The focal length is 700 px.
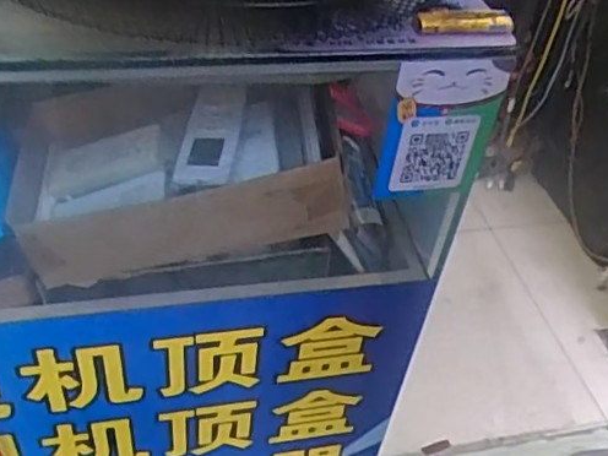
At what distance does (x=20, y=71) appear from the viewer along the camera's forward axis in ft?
1.656

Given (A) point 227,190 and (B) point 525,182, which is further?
(B) point 525,182

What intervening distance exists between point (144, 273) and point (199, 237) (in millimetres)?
76

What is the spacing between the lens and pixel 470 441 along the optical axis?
4.460 ft

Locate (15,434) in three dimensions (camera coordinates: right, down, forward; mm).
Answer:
(-342, 245, 827)

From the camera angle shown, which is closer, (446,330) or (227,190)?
(227,190)

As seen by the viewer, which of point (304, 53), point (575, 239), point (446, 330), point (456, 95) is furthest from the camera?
point (575, 239)

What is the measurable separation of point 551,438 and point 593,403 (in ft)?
0.519

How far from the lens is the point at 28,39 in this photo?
61.8 centimetres

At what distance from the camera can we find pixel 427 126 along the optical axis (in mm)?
621

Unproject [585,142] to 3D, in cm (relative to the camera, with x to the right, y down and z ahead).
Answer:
(71.5, -21.6, 177.9)

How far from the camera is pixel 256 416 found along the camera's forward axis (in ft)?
3.003

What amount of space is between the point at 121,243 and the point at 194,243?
70mm

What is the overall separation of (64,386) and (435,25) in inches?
21.67

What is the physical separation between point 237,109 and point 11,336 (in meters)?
0.321

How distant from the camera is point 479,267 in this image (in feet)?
5.961

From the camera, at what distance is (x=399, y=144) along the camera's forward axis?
630mm

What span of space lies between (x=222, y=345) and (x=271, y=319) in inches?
2.59

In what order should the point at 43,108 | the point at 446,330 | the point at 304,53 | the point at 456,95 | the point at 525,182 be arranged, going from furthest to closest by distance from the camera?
the point at 525,182 > the point at 446,330 > the point at 43,108 > the point at 456,95 > the point at 304,53

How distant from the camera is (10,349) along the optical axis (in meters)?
0.715

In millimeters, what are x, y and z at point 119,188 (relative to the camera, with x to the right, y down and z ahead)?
(-181, -39, 685)

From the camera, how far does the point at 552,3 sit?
5.635 feet
